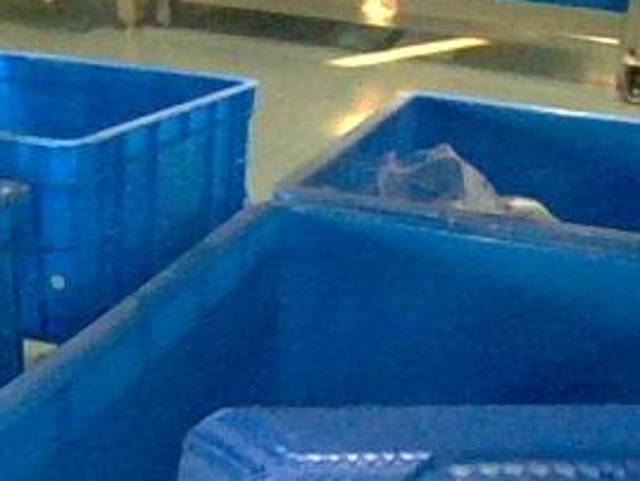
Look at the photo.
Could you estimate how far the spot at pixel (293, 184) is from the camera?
638 mm.

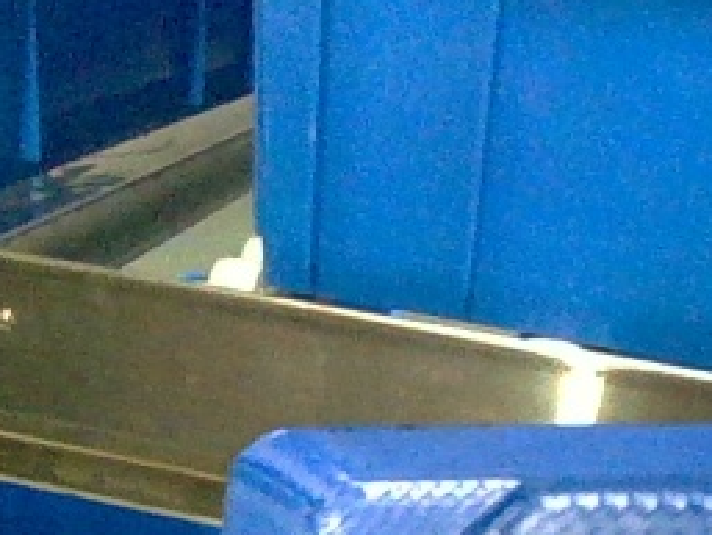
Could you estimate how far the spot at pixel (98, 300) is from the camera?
427 mm.

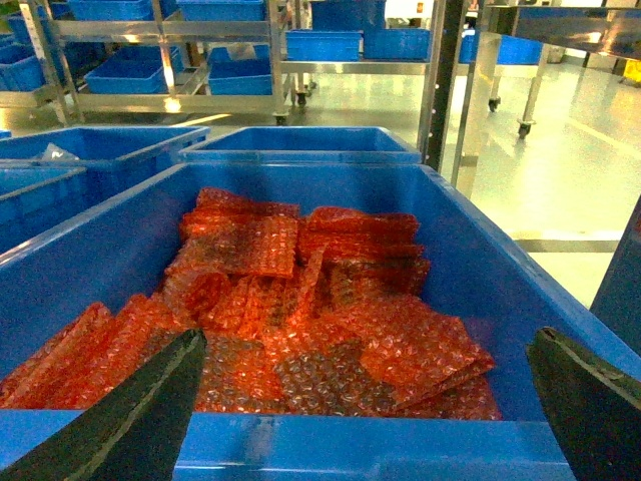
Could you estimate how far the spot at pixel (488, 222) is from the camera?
329 mm.

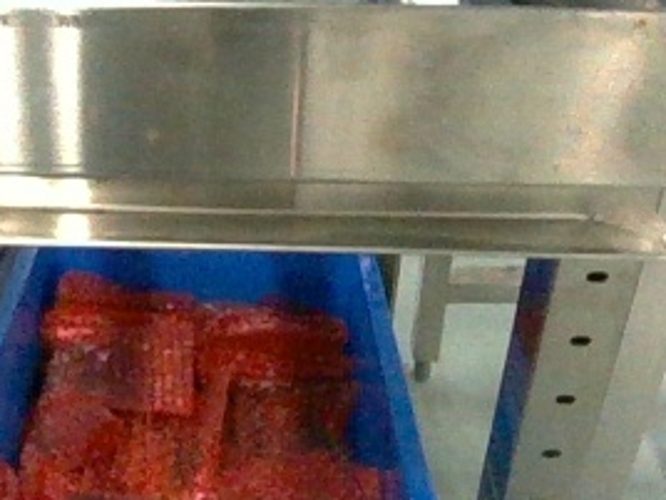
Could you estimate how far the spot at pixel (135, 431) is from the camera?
852 mm.

